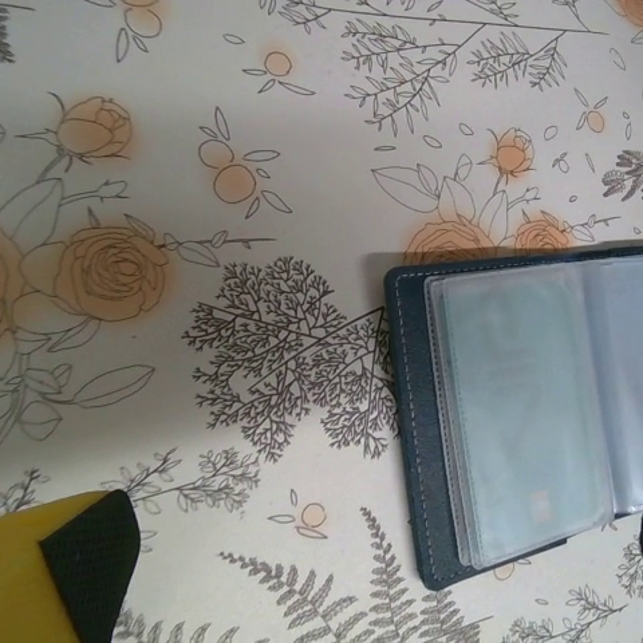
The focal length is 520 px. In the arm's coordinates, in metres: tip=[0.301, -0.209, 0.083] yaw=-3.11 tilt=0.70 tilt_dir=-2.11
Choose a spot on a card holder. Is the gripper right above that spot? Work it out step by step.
Card holder: pixel (563, 381)
Spot straight below the gripper: (293, 464)
Offset right in the image ≈ 0.095 m
Offset up in the image ≈ 0.023 m
Image right, in the arm's axes = (cos(yaw), sin(yaw)) = (cos(-3.11), sin(-3.11)) = (-1.000, -0.032)
Image up, in the arm's axes = (-sin(yaw), cos(yaw)) = (0.032, -1.000)
Move = offset right × image right + offset up × image up = 0.095 × (-1.000, -0.032) + 0.023 × (0.032, -1.000) = (-0.094, -0.026) m
Goal = tip + move = (0.301, -0.209) + (-0.094, -0.026) = (0.207, -0.235) m
Length of the move = √((-0.094)² + (-0.026)²) = 0.098 m
Lined up (within 0.02 m)? 0.098 ≥ 0.02, so no
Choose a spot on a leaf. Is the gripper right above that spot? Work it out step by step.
Leaf: pixel (115, 385)
Spot straight below the gripper: (293, 464)
Offset right in the image ≈ -0.048 m
Offset up in the image ≈ 0.025 m
Image right, in the arm's axes = (cos(yaw), sin(yaw)) = (cos(-3.11), sin(-3.11)) = (-1.000, -0.032)
Image up, in the arm's axes = (-sin(yaw), cos(yaw)) = (0.032, -1.000)
Move = offset right × image right + offset up × image up = -0.048 × (-1.000, -0.032) + 0.025 × (0.032, -1.000) = (0.049, -0.023) m
Goal = tip + move = (0.301, -0.209) + (0.049, -0.023) = (0.350, -0.232) m
Length of the move = √(0.049² + (-0.023)²) = 0.054 m
Lined up (within 0.02 m)? 0.054 ≥ 0.02, so no
